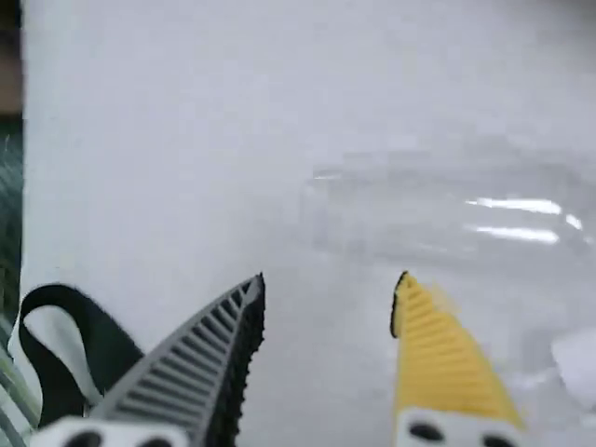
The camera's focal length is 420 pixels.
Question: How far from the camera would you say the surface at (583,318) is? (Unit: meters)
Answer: ~0.156 meters

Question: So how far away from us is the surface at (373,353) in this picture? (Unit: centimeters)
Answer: ~21.0 centimeters

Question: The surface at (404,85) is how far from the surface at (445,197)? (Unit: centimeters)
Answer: ~4.8 centimeters

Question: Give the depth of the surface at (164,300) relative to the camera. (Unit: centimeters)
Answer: ~28.9 centimeters

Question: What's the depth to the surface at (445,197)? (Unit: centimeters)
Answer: ~17.0 centimeters

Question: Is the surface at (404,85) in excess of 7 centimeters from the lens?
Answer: yep

